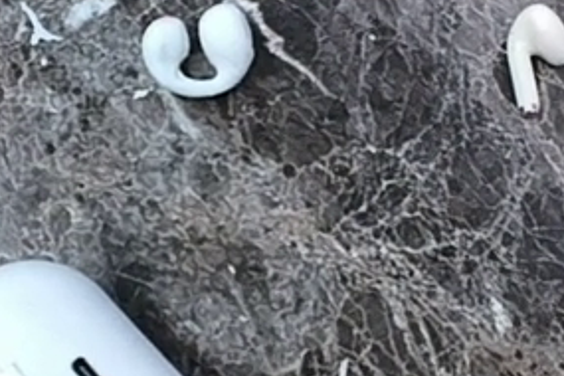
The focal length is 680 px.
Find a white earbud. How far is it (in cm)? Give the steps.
Position in the image: (224, 26)
Edges: (147, 66), (251, 41)
Apparent size = sqrt((251 - 147)^2 + (66 - 41)^2) = 107 px
True size ≈ 2.6 cm
Distance from the camera = focal length * true size / apparent size = 680 * 2.6 / 107 = 16.5 cm
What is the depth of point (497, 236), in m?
0.15
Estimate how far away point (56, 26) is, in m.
0.18
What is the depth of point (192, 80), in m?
0.17
